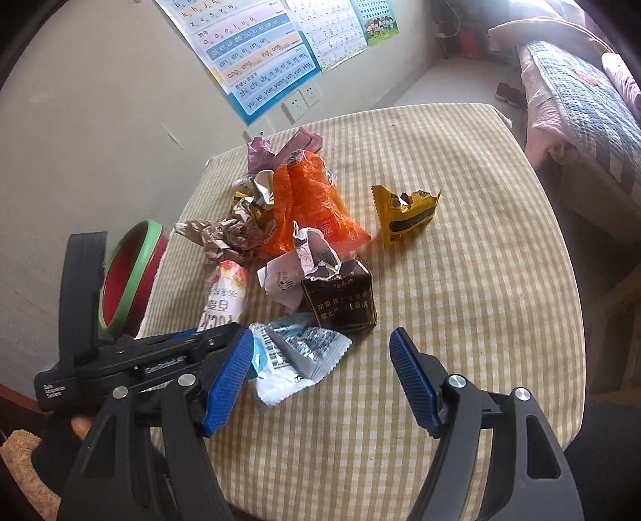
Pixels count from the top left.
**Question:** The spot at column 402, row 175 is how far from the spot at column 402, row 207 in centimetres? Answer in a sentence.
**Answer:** Measured in 3D, the distance from the spot at column 402, row 207 to the spot at column 402, row 175 is 8.5 cm.

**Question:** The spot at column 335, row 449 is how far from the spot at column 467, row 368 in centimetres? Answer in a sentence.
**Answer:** Measured in 3D, the distance from the spot at column 467, row 368 to the spot at column 335, row 449 is 11.5 cm.

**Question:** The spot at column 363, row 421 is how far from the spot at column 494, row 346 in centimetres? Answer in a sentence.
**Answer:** Measured in 3D, the distance from the spot at column 494, row 346 to the spot at column 363, row 421 is 11.2 cm.

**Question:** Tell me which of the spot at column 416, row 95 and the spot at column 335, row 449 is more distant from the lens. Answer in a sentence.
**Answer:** Of the spot at column 416, row 95 and the spot at column 335, row 449, the camera is farther from the spot at column 416, row 95.

